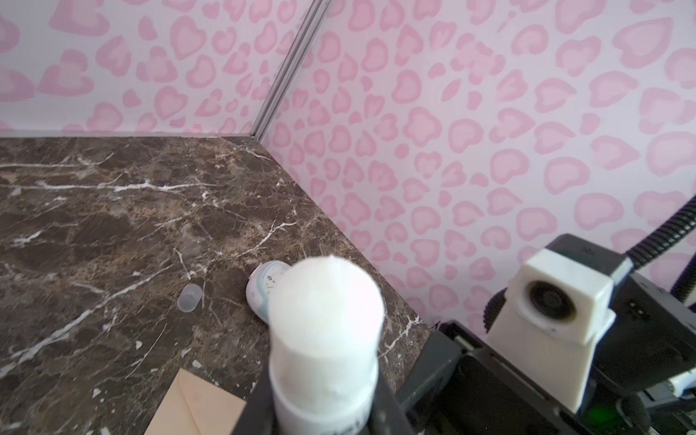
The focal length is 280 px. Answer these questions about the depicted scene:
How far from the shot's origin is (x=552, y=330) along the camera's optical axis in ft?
0.501

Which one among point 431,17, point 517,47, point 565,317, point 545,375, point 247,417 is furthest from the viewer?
point 431,17

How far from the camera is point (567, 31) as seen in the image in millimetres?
550

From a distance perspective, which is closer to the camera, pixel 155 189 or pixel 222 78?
pixel 155 189

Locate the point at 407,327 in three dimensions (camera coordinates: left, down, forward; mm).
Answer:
(-128, 230, 645)

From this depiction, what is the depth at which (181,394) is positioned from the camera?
0.294 metres

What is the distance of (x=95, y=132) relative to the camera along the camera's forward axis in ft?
1.521

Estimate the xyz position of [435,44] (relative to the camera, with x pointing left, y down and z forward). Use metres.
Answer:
(-0.191, -0.361, 0.629)

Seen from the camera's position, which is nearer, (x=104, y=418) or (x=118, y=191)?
(x=104, y=418)

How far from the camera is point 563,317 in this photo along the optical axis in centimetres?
14.8

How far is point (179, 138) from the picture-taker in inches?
22.65

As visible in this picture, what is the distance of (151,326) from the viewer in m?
0.316

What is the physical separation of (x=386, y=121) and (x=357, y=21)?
239mm

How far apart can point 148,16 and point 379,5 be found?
49.1 cm

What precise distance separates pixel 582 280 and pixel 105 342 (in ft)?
1.332

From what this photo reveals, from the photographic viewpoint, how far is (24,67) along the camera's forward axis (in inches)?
13.22

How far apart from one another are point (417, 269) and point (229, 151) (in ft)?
1.842

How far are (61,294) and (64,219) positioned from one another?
0.105m

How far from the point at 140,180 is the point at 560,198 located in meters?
0.803

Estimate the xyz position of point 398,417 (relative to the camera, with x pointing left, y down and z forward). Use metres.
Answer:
(-0.011, 0.043, 0.067)

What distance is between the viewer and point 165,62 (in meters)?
0.487

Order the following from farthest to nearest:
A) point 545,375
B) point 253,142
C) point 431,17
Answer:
point 253,142 > point 431,17 > point 545,375

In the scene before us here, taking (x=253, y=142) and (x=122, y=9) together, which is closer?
(x=122, y=9)
